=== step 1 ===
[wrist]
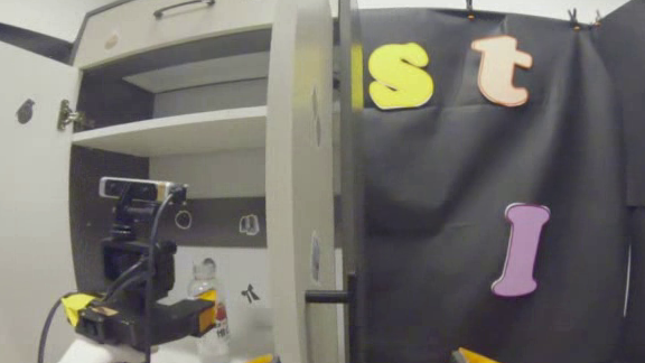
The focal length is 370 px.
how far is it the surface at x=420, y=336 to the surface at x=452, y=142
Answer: about 632 mm
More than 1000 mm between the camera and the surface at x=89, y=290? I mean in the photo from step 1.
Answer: no
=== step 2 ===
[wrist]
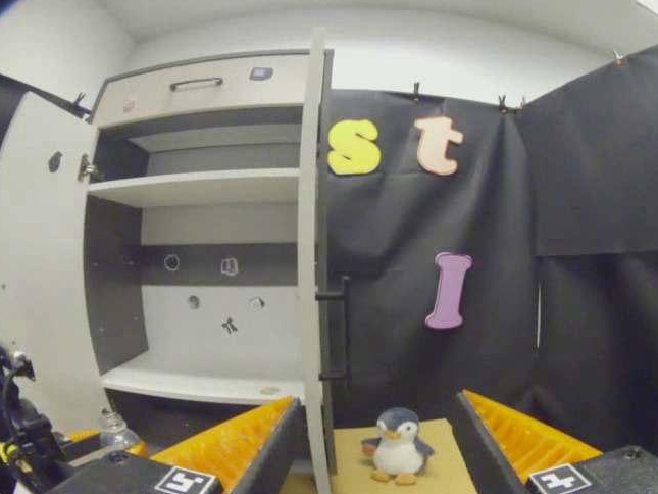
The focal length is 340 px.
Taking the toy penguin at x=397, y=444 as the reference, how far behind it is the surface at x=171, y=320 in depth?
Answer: about 160 mm
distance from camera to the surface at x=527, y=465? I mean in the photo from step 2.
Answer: about 66 mm
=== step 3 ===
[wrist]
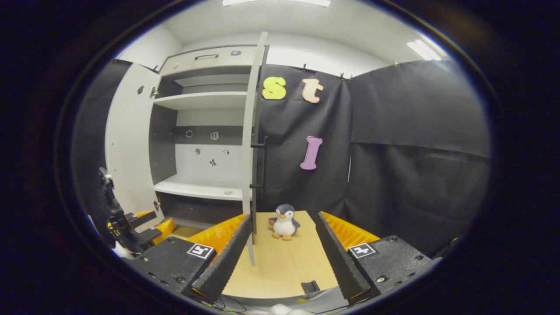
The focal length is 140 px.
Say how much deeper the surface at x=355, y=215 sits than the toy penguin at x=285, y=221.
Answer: about 341 mm
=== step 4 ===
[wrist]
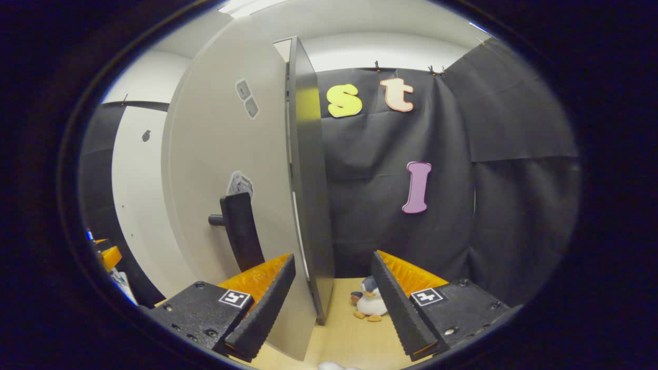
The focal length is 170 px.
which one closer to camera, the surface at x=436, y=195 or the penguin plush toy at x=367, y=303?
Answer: the penguin plush toy at x=367, y=303
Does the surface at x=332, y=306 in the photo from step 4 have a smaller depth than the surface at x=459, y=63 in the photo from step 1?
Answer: yes
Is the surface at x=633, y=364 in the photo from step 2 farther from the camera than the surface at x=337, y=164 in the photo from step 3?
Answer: no
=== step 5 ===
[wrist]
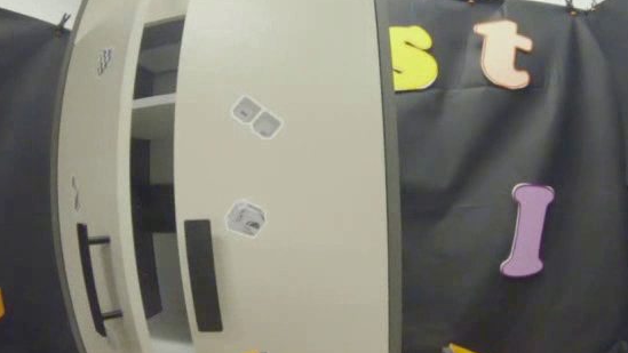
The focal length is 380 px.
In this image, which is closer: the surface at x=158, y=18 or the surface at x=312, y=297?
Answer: the surface at x=312, y=297
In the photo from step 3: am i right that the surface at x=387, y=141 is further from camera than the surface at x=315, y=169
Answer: no
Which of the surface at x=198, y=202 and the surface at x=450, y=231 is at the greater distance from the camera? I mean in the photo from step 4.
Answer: the surface at x=450, y=231
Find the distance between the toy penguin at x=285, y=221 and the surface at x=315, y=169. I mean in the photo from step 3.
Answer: about 572 mm
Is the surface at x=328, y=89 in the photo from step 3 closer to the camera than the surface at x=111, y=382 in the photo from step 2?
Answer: no
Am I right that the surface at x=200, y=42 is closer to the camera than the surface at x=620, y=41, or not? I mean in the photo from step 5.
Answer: yes
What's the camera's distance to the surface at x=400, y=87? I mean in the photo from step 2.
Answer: about 1130 mm
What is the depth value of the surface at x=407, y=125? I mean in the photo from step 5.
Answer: about 967 mm
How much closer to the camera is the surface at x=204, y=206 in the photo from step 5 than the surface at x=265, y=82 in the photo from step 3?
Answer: 531 mm
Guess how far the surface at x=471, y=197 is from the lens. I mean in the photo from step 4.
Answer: about 698 mm
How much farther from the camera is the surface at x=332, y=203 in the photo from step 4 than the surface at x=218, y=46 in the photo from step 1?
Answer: 326 mm
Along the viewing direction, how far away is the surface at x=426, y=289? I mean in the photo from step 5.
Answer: about 931 mm
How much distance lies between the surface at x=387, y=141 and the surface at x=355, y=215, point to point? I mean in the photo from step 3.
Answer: about 775 mm
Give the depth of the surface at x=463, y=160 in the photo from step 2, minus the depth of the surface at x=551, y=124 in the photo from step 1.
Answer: 220 mm
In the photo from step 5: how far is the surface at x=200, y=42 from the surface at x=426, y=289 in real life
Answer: about 879 mm
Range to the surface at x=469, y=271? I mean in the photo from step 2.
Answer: about 1070 mm
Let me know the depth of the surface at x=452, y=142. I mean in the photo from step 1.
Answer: about 936 mm
